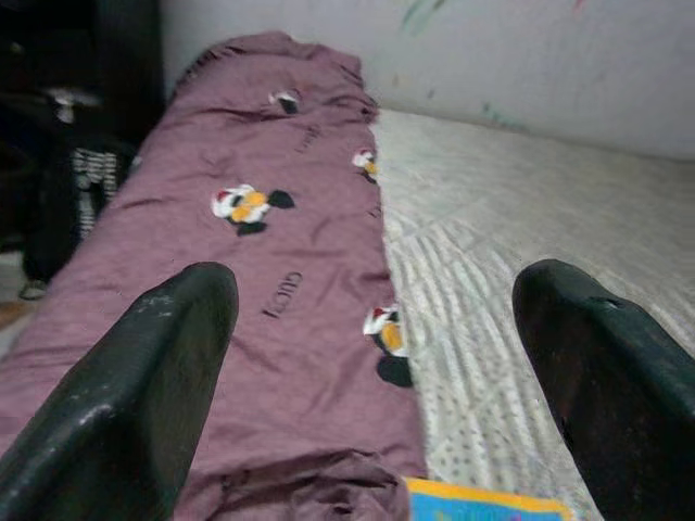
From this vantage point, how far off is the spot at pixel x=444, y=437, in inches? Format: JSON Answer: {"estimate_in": 18.6}
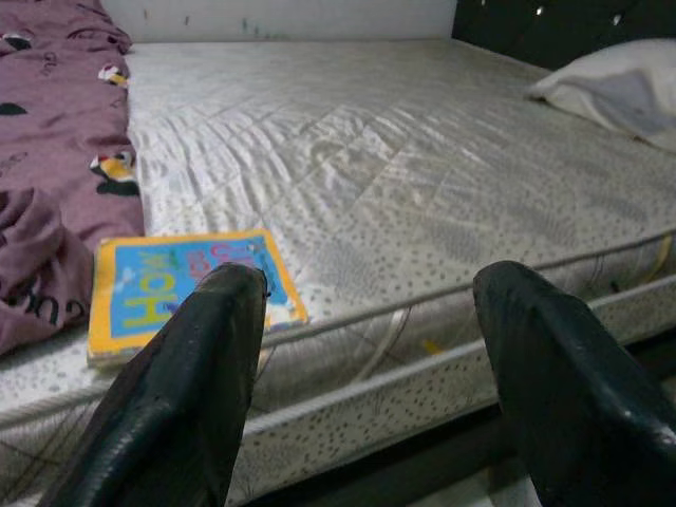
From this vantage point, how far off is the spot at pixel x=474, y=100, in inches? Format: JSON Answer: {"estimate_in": 40.6}
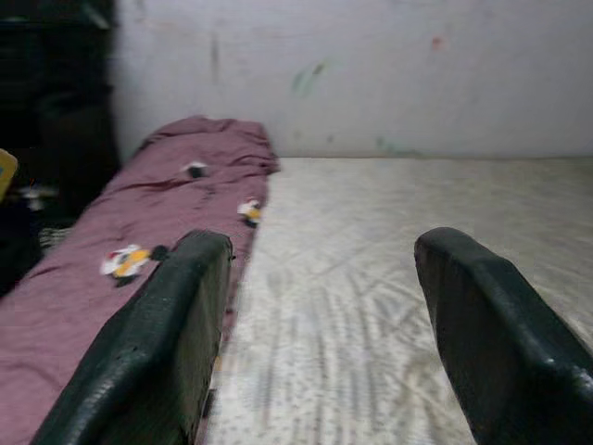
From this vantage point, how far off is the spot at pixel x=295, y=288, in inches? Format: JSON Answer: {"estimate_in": 27.9}
